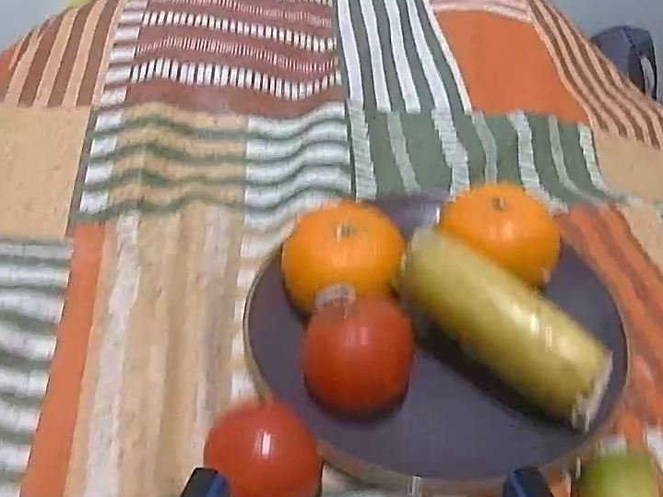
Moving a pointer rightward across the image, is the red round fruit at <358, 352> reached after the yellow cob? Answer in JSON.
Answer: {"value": "no"}
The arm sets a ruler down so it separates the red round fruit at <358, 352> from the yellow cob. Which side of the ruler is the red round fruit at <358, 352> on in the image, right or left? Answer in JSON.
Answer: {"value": "left"}
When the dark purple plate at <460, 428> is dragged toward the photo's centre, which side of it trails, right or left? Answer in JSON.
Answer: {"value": "right"}
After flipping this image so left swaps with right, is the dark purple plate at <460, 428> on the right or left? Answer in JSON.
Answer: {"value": "left"}
